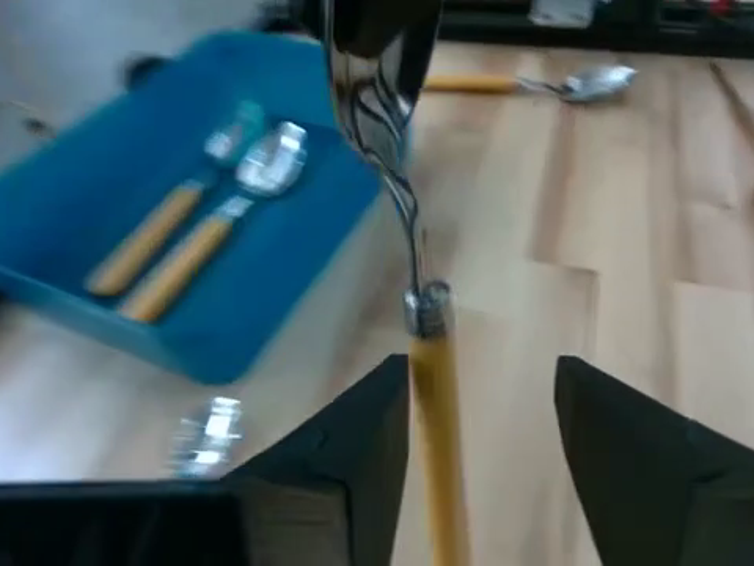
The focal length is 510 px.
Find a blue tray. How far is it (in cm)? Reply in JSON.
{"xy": [41, 222], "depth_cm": 31.8}
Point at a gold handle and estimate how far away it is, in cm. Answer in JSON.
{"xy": [113, 275], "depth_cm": 31.9}
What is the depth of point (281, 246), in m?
0.268
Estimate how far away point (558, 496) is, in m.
0.226
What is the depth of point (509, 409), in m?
0.254
